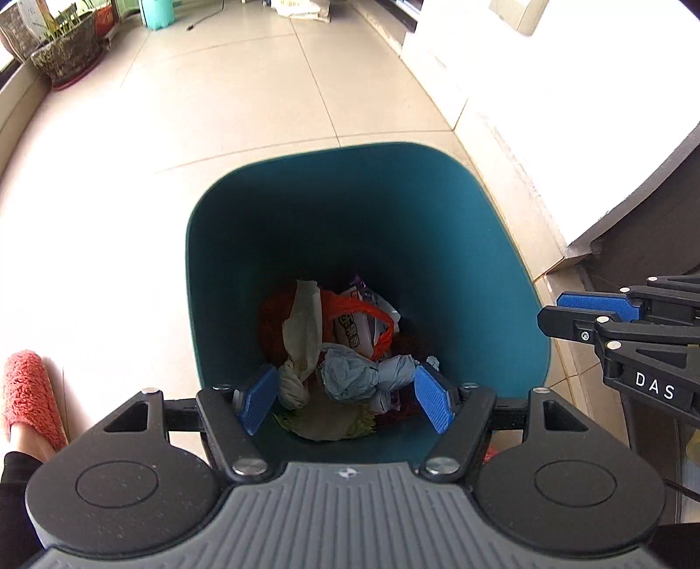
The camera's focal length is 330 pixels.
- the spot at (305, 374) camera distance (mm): 352
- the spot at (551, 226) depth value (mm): 491
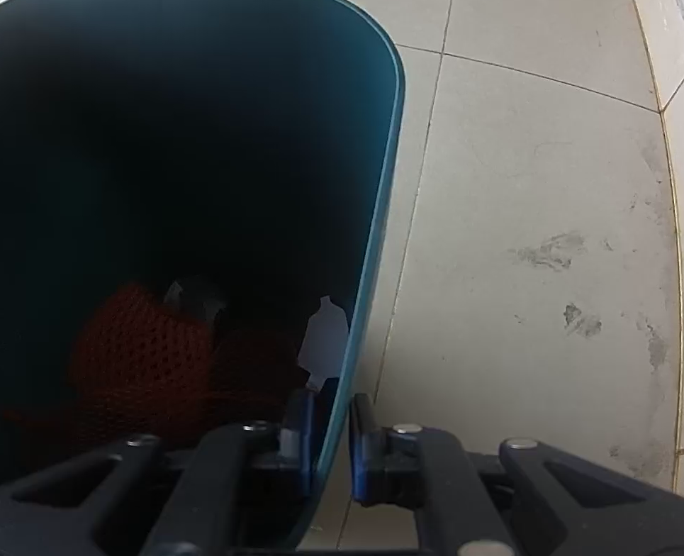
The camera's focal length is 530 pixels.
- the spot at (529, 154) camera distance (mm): 503
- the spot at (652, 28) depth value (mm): 577
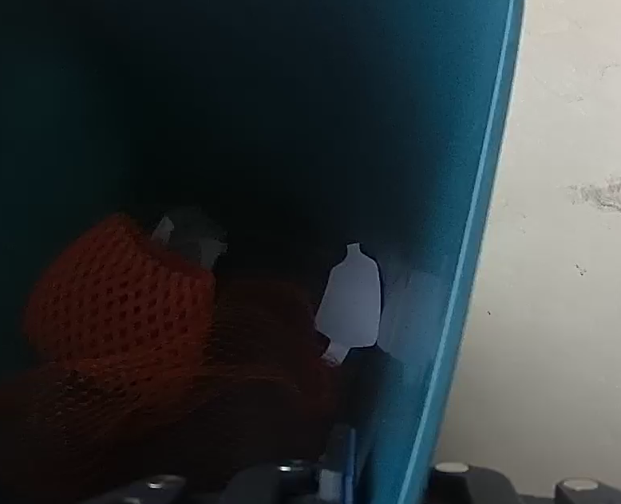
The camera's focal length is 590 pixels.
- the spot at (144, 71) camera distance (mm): 238
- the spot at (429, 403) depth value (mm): 80
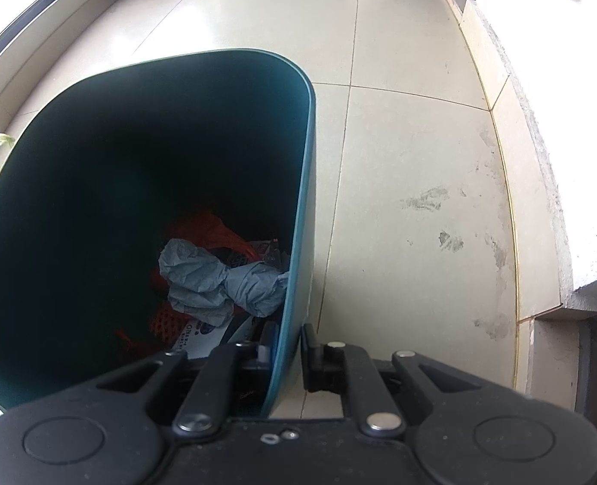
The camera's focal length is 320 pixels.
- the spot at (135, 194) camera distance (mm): 262
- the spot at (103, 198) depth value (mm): 236
